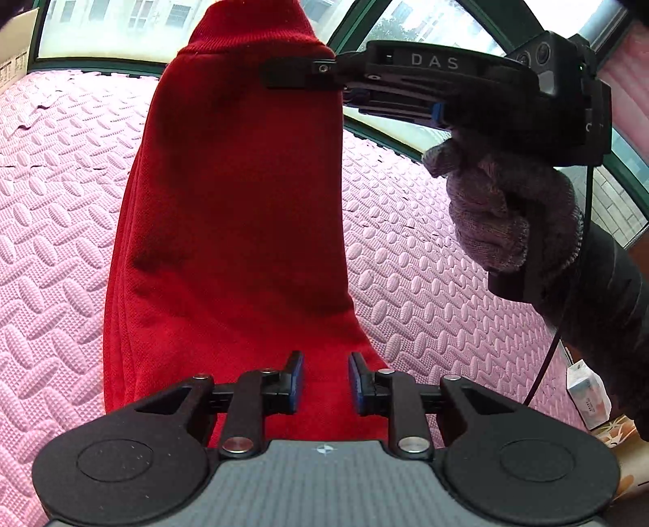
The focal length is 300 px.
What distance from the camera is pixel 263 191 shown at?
0.164m

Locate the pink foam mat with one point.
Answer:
[61,211]

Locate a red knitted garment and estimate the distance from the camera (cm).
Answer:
(235, 226), 16.9 cm

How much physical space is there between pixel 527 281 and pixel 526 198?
5.6 cm

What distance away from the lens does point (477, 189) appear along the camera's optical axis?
0.140 m

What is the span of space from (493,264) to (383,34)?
53.5cm

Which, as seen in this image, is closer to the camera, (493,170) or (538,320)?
(493,170)

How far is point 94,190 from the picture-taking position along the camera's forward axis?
0.617ft

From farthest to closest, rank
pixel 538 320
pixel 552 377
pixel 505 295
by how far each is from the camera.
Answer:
pixel 538 320, pixel 552 377, pixel 505 295

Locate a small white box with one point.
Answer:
[587, 393]

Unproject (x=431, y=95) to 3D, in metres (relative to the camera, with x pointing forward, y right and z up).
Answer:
(0.115, 0.049, 0.089)

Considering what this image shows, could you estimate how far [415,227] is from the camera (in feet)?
1.383

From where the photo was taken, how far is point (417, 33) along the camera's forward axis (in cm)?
42.3

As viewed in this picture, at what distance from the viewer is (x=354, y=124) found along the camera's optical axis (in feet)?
1.888

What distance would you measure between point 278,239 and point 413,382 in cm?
11.7

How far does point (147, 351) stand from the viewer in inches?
5.22

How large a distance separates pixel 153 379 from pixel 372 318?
0.184 meters

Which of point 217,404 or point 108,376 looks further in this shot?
point 108,376

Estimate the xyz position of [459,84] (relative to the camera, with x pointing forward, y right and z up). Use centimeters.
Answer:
(9.7, 5.6, 8.5)

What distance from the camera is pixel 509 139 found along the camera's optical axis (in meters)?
0.118
